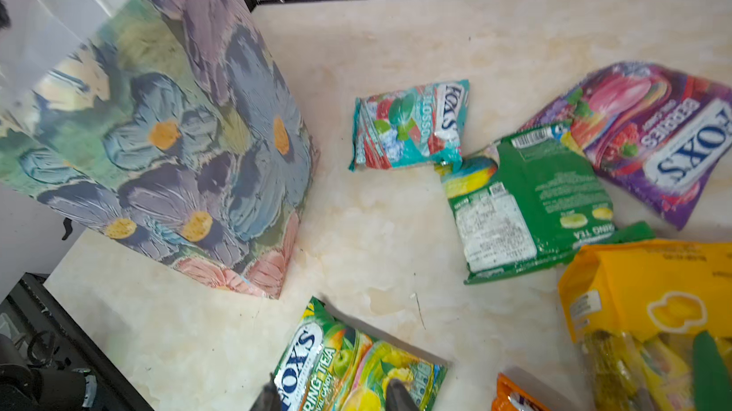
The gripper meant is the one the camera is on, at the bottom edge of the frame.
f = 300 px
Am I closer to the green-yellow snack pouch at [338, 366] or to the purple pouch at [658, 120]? the green-yellow snack pouch
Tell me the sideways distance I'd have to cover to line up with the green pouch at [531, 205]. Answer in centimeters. right 18.3 centimeters
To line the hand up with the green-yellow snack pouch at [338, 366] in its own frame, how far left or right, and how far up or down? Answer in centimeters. right 1.0 centimeters, down 13.9 centimeters
